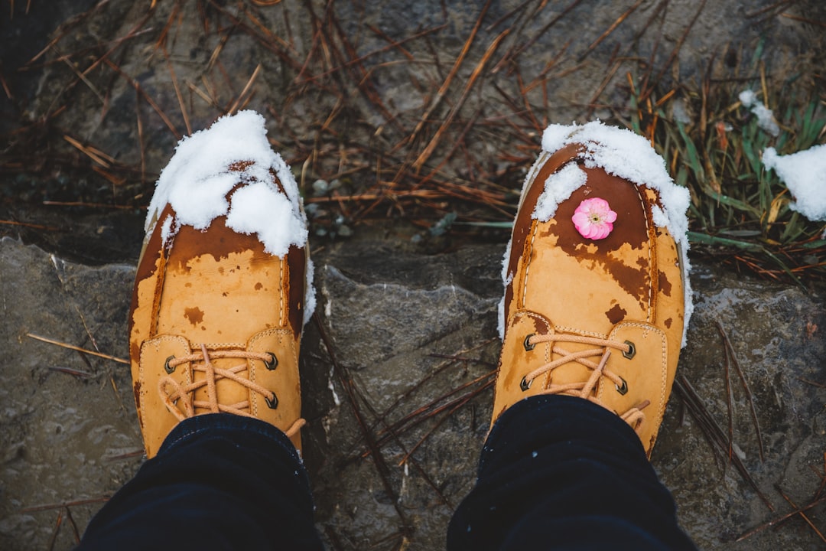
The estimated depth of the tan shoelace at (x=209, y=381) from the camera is forty-two centimetres.
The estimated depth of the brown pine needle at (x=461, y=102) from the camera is forty-nine centimetres.
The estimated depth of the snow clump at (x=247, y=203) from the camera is forty-four centimetres.
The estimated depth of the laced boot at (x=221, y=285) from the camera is forty-four centimetres.
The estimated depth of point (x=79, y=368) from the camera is forty-six centimetres.
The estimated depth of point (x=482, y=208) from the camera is forty-nine centimetres.
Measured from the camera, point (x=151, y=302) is forty-four centimetres away.
